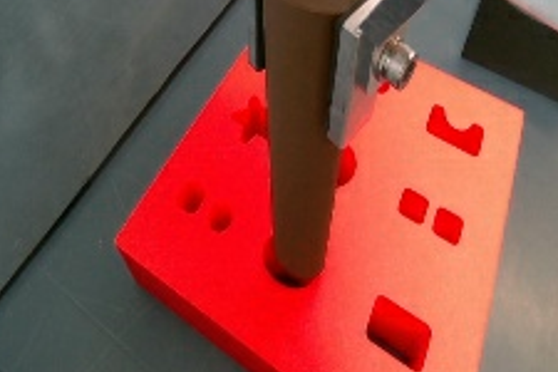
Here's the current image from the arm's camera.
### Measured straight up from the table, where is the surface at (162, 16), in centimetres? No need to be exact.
4 centimetres

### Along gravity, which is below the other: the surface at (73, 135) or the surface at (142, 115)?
the surface at (142, 115)

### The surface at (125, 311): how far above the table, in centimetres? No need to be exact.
0 centimetres

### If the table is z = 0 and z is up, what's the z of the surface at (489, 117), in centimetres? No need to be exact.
5 centimetres

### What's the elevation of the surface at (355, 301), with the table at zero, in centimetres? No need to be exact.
5 centimetres

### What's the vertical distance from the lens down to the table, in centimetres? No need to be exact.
28 centimetres

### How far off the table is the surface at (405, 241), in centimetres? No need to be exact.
5 centimetres

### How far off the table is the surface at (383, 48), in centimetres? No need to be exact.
21 centimetres

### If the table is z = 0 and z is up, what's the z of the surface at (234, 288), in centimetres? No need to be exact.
5 centimetres

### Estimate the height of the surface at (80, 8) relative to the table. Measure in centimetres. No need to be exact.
7 centimetres

